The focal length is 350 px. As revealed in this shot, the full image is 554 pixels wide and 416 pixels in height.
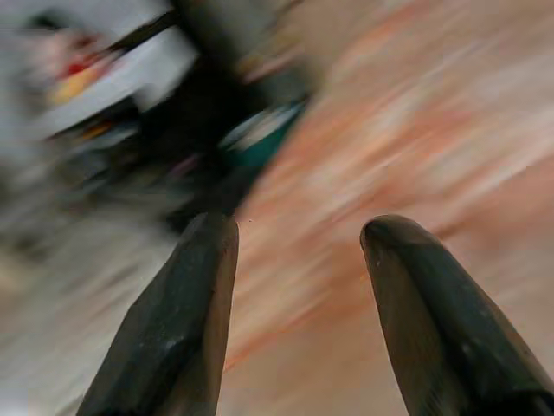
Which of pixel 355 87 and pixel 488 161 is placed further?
pixel 355 87

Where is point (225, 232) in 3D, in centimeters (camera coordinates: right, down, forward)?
(-1.3, 0.6, 8.4)

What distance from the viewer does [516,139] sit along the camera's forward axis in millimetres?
175

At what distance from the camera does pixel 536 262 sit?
12.8 centimetres

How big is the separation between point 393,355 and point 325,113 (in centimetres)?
24.3

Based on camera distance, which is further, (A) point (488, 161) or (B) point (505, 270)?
(A) point (488, 161)

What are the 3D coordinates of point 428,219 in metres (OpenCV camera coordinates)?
(0.069, 0.006, 0.166)

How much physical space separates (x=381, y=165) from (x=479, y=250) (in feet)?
0.27

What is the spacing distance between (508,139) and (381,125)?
8.1cm

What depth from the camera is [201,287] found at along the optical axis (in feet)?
0.20

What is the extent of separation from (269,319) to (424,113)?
162 mm

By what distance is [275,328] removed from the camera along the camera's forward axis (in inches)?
6.37

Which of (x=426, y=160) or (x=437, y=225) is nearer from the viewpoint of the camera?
(x=437, y=225)

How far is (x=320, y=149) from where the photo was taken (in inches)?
10.08

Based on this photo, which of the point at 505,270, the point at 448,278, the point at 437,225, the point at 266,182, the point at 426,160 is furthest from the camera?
the point at 266,182

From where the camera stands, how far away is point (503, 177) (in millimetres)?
163

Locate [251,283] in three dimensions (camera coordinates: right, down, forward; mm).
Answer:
(-16, 42, 190)

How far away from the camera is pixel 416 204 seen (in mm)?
176

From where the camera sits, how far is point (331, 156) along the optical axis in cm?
24.2

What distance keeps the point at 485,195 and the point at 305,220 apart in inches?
3.66

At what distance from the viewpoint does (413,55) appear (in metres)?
0.30

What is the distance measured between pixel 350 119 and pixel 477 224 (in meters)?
0.14

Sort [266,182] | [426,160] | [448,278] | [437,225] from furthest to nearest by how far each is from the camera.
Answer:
[266,182] > [426,160] > [437,225] > [448,278]
